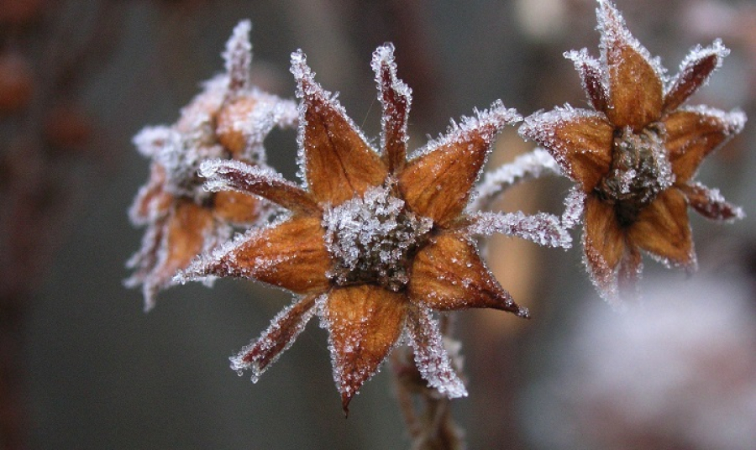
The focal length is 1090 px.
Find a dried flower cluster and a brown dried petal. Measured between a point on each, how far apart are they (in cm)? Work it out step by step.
Dried flower cluster: at (181, 159), depth: about 6.6 cm
Brown dried petal: at (333, 145), depth: about 5.8 cm
Offset in the image plane: about 1.0 cm
Depth offset = 6.6 - 5.8 = 0.8 cm
Straight-line distance = sqrt(offset in the image plane^2 + depth offset^2) = sqrt(1.0^2 + 0.8^2) = 1.3 cm
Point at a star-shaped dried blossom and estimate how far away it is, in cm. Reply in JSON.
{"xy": [372, 236], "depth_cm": 5.9}
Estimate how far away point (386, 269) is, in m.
0.059
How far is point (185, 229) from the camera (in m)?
0.066
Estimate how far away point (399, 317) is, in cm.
5.7
